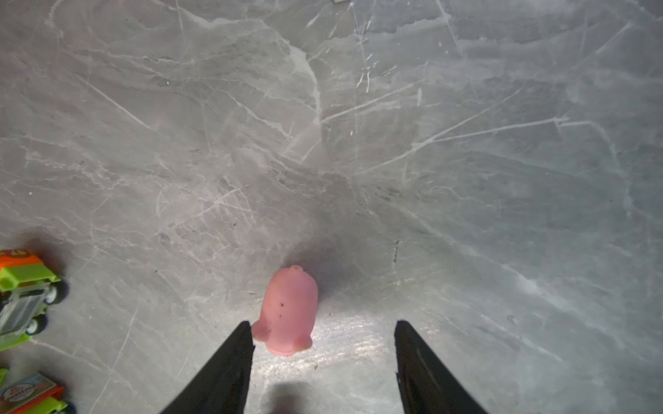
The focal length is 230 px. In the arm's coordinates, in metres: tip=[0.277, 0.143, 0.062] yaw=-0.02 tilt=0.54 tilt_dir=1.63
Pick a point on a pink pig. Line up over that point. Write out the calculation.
Pink pig: pixel (281, 328)
Spot straight below the gripper: (329, 294)
Gap right in the picture: about -0.024 m
Gap up in the picture: about -0.008 m
Picture right, in the arm's axes = (cos(yaw), sin(yaw)) = (cos(-0.02), sin(-0.02)) = (1.000, -0.020)
Picture up, in the arm's axes = (-sin(yaw), cos(yaw)) = (0.020, 1.000)
Move = gap right * picture right + gap up * picture up = -0.024 * (1.000, -0.020) + (-0.008) * (0.020, 1.000) = (-0.024, -0.008) m
Target = tip + move = (0.277, 0.143) + (-0.024, -0.008) = (0.253, 0.135) m
Length of the move = sqrt((-0.024)^2 + (-0.008)^2) = 0.025 m
Lined up before moving (within 0.02 m)? 0.025 >= 0.02, so no
